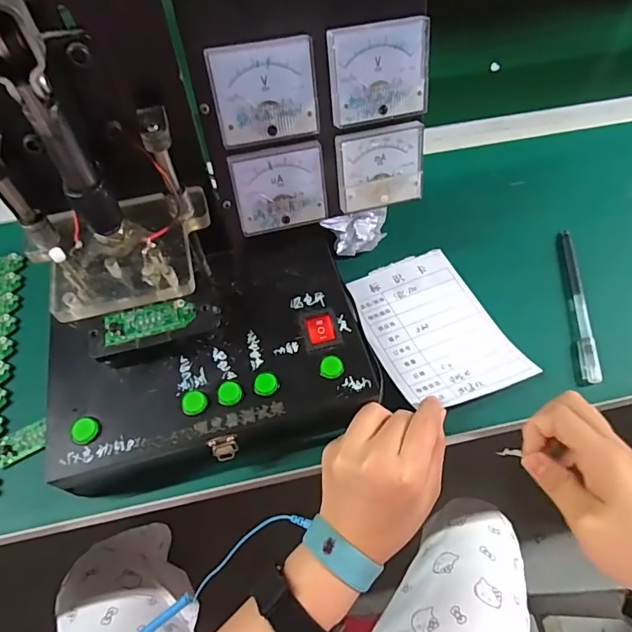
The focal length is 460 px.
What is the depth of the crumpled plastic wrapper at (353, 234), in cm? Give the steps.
Edge pixels: (319, 223), (387, 211)
True size across the line of sight ≈ 6.6 cm
Size in the image = √((387 − 319)² + (223 − 211)²) = 69 px
Depth = focal length × true size / size in the image = 460 × 6.6 / 69 = 44.0 cm
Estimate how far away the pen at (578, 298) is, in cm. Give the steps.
Edge pixels: (563, 232), (593, 384)
True size across the line of sight ≈ 13.7 cm
Size in the image = √((593 − 563)² + (384 − 232)²) = 155 px
Depth = focal length × true size / size in the image = 460 × 13.7 / 155 = 40.7 cm
